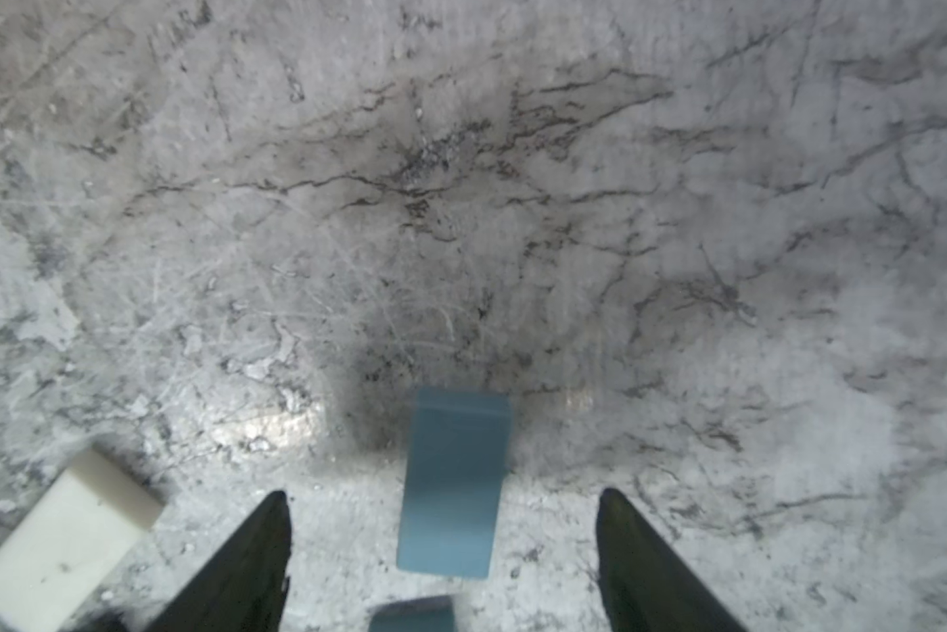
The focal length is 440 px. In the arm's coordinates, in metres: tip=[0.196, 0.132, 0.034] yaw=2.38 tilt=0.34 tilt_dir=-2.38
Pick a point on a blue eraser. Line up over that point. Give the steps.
Blue eraser: pixel (453, 480)
Where the gripper would land: (447, 477)
Gap right in the picture: about 0.001 m
Gap up in the picture: about 0.000 m
Picture right, in the arm's axes = (cos(yaw), sin(yaw)) = (cos(2.38), sin(2.38)) = (-0.724, 0.690)
Picture up, in the arm's axes = (-sin(yaw), cos(yaw)) = (-0.690, -0.724)
Move = gap right * picture right + gap up * picture up = 0.001 * (-0.724, 0.690) + 0.000 * (-0.690, -0.724) = (-0.001, 0.001) m
Goal = tip + move = (0.196, 0.132) + (-0.001, 0.001) = (0.195, 0.133) m
Length of the move = sqrt((-0.001)^2 + 0.001^2) = 0.001 m
Lined up before the move (within 0.02 m)? 0.001 < 0.02, so yes
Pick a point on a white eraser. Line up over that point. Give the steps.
White eraser: pixel (66, 540)
Where the gripper would land: (447, 477)
Gap right in the picture: about -0.097 m
Gap up in the picture: about -0.017 m
Picture right, in the arm's axes = (cos(yaw), sin(yaw)) = (cos(2.38), sin(2.38)) = (-0.724, 0.690)
Picture up, in the arm's axes = (-sin(yaw), cos(yaw)) = (-0.690, -0.724)
Move = gap right * picture right + gap up * picture up = -0.097 * (-0.724, 0.690) + (-0.017) * (-0.690, -0.724) = (0.082, -0.055) m
Goal = tip + move = (0.196, 0.132) + (0.082, -0.055) = (0.278, 0.077) m
Length of the move = sqrt(0.082^2 + (-0.055)^2) = 0.099 m
Lined up before the move (within 0.02 m)? 0.099 >= 0.02, so no
